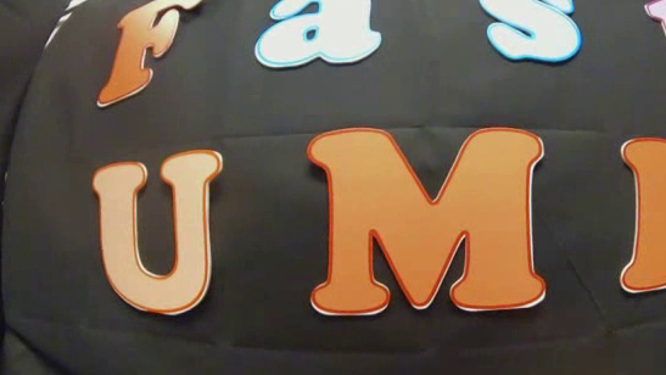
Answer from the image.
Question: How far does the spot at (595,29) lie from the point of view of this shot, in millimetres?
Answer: 639 mm.

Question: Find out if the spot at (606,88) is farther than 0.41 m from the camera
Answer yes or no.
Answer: Yes.

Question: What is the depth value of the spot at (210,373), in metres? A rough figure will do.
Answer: 0.67 m.

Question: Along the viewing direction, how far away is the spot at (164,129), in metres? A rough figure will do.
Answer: 0.76 m.

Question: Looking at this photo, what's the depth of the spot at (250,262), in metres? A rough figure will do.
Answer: 0.67 m.

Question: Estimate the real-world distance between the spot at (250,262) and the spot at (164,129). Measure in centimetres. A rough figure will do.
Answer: 37 cm.

